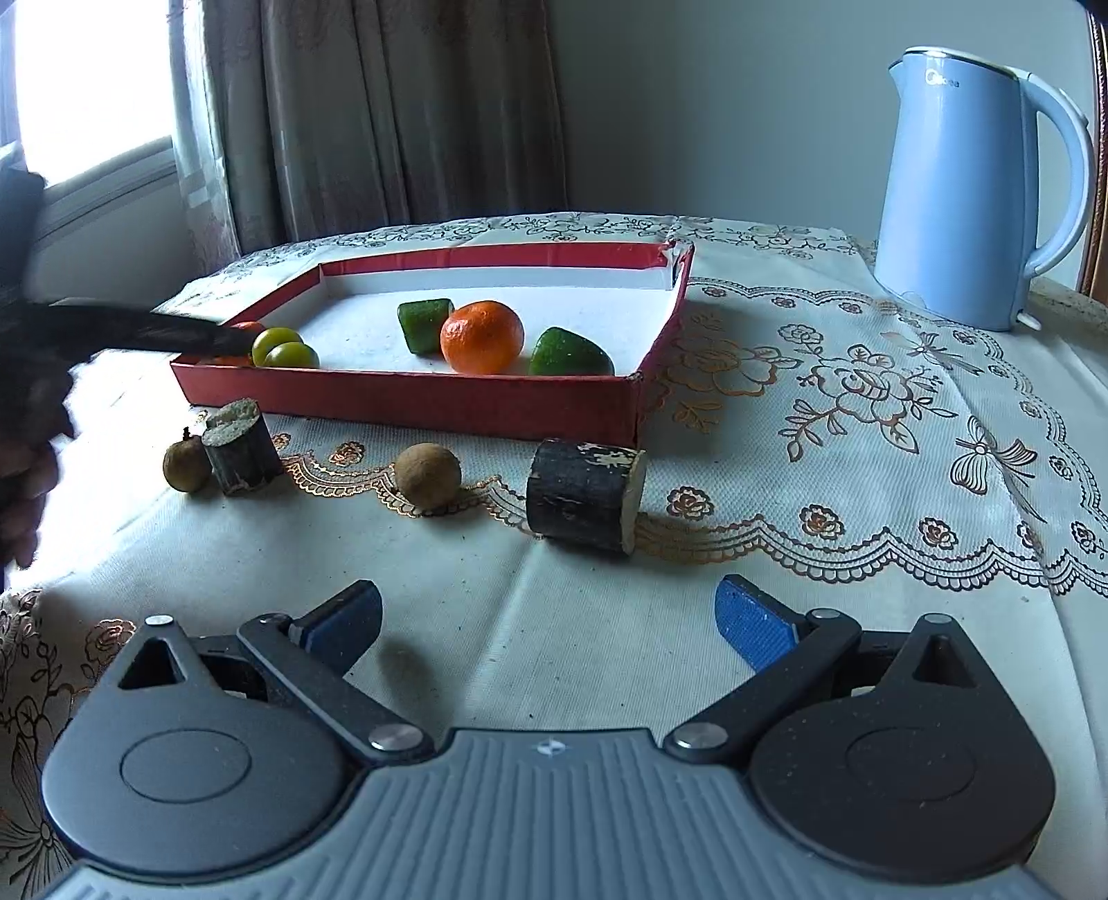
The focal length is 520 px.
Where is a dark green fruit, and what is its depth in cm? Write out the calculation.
Position in the image: (563, 351)
Edge pixels: (533, 351), (604, 351)
Size in pixels = 604 - 533 = 71 px
True size: about 3.3 cm
Depth = focal length * true size / size in pixels = 520 * 3.3 / 71 = 24.2 cm
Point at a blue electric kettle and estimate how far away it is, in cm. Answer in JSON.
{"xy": [960, 220], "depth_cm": 27.5}
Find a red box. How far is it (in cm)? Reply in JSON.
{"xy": [617, 289], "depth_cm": 35.3}
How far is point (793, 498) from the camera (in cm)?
18.7
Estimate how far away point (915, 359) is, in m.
0.26
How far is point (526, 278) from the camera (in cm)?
37.1
